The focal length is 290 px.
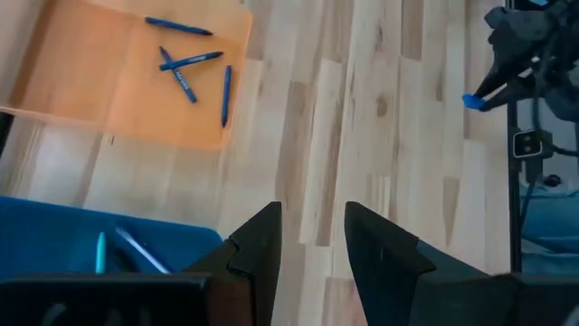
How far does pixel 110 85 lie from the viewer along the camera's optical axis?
14.72 inches

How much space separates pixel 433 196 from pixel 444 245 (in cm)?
7.8

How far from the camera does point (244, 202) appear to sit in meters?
0.391

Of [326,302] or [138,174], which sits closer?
[138,174]

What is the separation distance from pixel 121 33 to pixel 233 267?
0.439m

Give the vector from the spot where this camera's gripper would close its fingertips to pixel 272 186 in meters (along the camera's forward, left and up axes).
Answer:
(0.294, 0.036, -0.010)

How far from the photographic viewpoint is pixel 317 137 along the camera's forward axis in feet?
1.418

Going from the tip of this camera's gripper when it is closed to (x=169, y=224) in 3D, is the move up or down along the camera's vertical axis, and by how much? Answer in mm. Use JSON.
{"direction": "down", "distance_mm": 52}

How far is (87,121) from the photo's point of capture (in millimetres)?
360

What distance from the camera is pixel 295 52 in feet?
1.468

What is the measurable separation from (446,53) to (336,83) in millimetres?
229

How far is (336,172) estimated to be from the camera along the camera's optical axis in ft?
1.409

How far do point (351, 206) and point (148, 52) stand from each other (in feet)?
1.305

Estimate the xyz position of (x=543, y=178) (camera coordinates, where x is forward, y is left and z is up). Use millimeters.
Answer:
(482, -419, -22)

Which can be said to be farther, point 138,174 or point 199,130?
point 199,130

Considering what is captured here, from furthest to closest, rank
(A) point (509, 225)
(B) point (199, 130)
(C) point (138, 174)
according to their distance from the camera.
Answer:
(A) point (509, 225) → (B) point (199, 130) → (C) point (138, 174)

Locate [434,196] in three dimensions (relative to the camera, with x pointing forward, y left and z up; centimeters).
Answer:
(46.2, -22.7, -4.9)

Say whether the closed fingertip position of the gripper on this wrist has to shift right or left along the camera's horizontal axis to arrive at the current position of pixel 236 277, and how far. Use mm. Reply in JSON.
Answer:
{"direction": "left", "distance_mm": 21}

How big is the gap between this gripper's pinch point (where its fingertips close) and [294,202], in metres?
0.299

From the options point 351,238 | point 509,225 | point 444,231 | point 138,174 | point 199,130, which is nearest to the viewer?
point 351,238

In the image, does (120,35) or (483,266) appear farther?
(483,266)

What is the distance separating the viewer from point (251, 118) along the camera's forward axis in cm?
41.3

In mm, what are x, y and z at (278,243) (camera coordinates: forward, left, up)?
(89, 4, -23)

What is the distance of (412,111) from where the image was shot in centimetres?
48.0

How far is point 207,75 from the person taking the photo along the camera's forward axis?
40.8cm

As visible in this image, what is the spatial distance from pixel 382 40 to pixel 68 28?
456 millimetres

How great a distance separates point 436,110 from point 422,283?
1.639 ft
